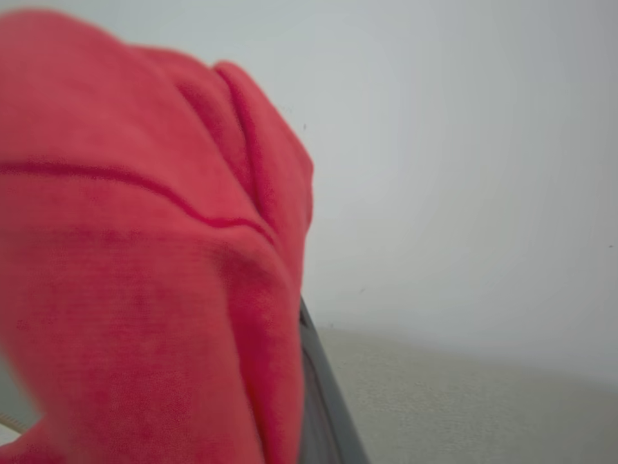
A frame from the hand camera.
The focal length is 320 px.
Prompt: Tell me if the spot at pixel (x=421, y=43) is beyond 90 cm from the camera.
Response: no

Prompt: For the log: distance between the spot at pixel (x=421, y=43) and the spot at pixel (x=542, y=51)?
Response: About 16.4 cm apart.

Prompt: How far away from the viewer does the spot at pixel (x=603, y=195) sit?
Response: 51.6 cm or so.

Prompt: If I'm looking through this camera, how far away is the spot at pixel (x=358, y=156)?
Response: Roughly 49.2 cm.

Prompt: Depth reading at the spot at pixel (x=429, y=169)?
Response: Maybe 50.1 cm.

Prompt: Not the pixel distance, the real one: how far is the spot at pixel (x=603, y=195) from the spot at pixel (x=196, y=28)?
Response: Just about 65.4 cm.

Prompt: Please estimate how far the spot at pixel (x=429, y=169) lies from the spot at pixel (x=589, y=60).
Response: ~24.9 cm

